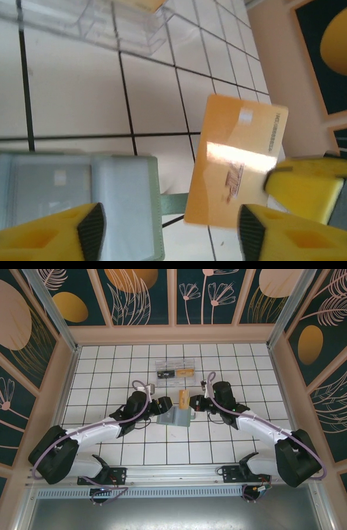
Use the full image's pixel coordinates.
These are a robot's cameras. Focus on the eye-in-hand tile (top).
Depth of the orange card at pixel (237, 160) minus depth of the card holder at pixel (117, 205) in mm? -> -55
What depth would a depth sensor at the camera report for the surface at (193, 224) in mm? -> 153
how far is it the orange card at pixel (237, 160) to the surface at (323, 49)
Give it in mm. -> 614
